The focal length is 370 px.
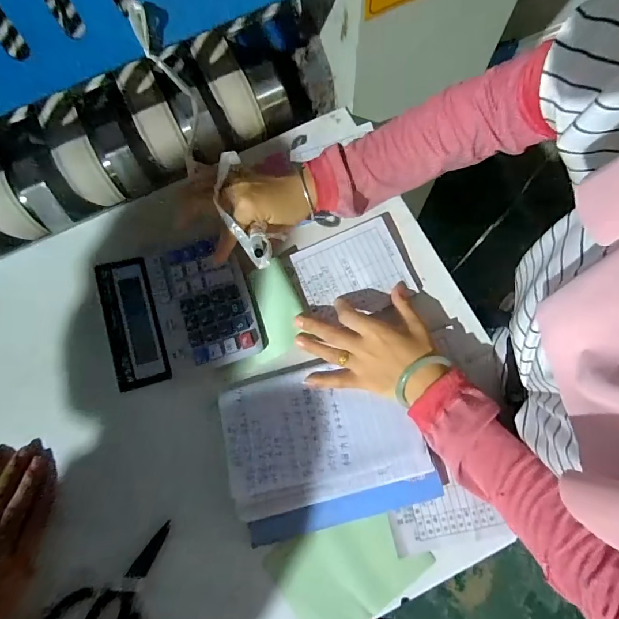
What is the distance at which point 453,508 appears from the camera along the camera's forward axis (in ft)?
1.299

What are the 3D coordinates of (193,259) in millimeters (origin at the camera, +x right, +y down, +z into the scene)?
(-138, -59, 445)

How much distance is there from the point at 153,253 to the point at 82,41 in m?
0.209

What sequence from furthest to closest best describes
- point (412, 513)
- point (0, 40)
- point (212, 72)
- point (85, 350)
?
point (212, 72) > point (85, 350) > point (412, 513) > point (0, 40)

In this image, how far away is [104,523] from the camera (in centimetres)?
40.0

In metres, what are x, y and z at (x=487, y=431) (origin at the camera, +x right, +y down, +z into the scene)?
(0.164, 0.112, 0.345)

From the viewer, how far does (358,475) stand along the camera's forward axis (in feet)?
1.271

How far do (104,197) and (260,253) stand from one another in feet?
0.929

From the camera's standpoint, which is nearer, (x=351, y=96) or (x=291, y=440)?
(x=291, y=440)

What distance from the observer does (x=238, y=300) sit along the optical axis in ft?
1.432

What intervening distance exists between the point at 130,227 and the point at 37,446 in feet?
0.903

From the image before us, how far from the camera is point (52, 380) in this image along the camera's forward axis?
44.5 centimetres

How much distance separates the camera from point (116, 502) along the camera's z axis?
16.00 inches

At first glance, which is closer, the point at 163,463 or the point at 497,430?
the point at 497,430

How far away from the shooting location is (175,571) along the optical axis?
39.3 cm

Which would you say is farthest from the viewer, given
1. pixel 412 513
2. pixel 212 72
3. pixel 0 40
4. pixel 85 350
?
pixel 212 72

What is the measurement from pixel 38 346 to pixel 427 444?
468 mm

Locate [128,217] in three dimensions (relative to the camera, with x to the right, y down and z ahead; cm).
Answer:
(-23.0, -11.7, 47.4)

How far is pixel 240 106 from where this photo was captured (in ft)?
1.668

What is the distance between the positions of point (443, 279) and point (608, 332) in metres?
0.261

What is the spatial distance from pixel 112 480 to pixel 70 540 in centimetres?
6.9

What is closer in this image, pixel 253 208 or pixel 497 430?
pixel 497 430

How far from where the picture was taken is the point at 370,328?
394mm
